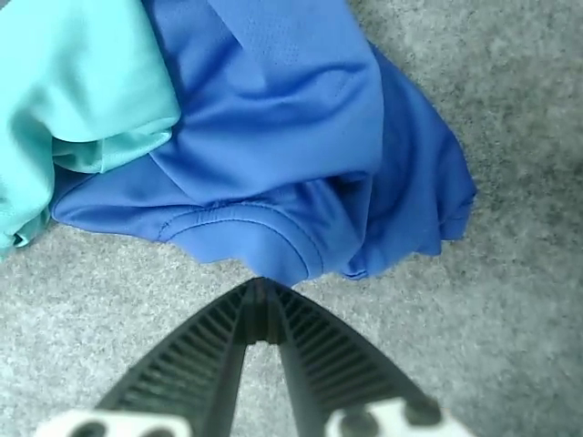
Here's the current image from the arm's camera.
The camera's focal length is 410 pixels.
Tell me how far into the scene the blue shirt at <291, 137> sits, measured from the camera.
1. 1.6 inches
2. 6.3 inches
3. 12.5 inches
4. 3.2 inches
2. 6.3 inches
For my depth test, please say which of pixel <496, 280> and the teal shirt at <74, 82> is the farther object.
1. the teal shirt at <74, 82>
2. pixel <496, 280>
2. pixel <496, 280>
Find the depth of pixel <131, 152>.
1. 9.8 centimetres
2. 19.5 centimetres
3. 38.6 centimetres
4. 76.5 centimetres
2. 19.5 centimetres
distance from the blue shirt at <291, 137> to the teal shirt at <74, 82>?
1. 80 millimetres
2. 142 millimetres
1. 80 millimetres
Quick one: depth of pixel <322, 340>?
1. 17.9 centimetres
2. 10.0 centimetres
2. 10.0 centimetres
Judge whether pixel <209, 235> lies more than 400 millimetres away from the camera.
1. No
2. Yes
1. No
